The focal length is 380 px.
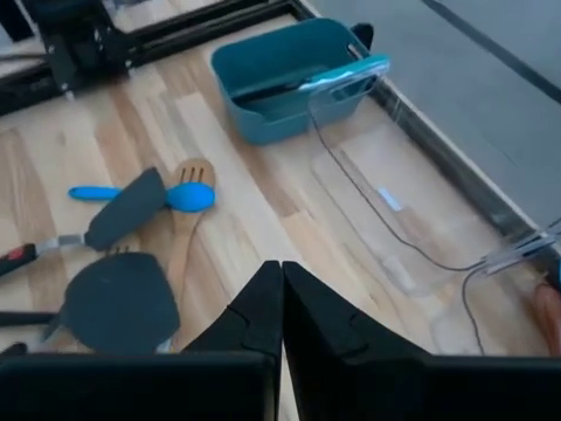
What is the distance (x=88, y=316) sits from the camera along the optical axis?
0.367 m

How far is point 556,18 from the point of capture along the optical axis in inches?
83.76

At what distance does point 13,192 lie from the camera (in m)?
0.495

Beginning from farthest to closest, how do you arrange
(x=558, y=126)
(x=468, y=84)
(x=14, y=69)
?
(x=468, y=84)
(x=558, y=126)
(x=14, y=69)

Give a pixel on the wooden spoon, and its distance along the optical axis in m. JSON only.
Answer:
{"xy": [185, 236], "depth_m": 0.461}

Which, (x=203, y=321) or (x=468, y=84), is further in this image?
(x=468, y=84)

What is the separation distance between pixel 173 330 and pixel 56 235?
0.216 metres

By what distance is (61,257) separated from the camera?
0.447 meters

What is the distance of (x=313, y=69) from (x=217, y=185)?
0.254 meters

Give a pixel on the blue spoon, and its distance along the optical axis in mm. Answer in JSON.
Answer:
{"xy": [192, 197], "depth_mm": 478}

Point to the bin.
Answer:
[295,76]

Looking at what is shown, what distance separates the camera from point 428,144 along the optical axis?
537 mm

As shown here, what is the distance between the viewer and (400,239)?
47.4cm

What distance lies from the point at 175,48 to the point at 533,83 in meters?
1.858

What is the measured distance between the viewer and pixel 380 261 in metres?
0.458

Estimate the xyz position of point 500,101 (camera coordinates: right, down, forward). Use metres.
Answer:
(0.994, -0.496, 1.811)

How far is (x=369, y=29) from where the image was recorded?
628mm

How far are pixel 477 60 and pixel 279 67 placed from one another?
69.02 inches

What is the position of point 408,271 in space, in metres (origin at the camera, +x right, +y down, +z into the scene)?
(0.147, 0.071, 0.453)

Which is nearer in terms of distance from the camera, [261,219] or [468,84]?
[261,219]

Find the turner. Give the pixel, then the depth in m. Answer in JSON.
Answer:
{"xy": [113, 302], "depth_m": 0.387}
